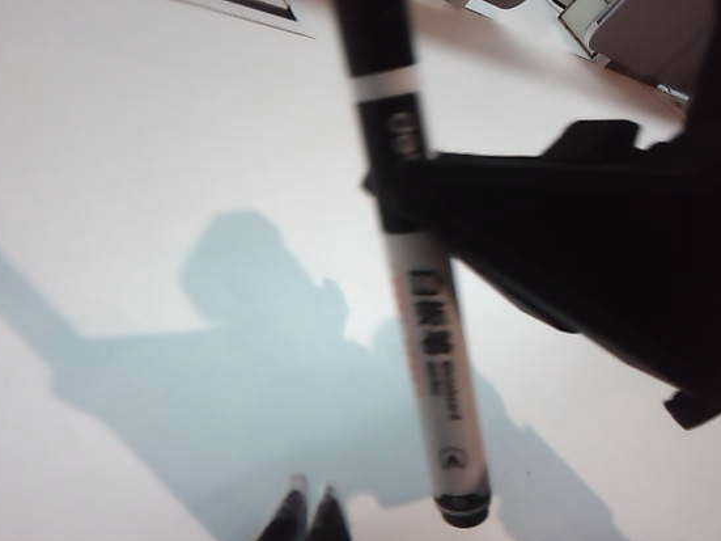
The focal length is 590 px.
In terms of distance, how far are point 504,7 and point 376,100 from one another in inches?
29.28

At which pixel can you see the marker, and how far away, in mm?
(420, 301), 134 mm

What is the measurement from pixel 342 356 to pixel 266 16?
283 mm

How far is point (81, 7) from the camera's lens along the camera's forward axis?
32.4cm

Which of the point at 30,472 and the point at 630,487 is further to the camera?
the point at 630,487

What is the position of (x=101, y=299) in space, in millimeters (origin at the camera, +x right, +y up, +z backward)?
(-98, -11, -226)

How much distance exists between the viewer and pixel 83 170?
0.847ft

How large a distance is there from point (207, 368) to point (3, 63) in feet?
0.550

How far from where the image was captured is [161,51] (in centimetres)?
34.0

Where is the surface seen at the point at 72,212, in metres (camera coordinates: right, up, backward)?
(-0.116, 0.023, -0.242)

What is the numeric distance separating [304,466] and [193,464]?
45 millimetres

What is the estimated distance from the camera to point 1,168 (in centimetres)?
23.6

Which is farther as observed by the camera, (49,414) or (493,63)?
(493,63)

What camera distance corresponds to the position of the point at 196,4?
0.393 m

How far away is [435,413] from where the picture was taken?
14.3cm

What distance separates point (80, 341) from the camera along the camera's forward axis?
0.212 metres

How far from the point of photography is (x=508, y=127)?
0.592 metres

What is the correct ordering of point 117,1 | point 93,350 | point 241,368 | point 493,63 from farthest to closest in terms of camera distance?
point 493,63, point 117,1, point 241,368, point 93,350
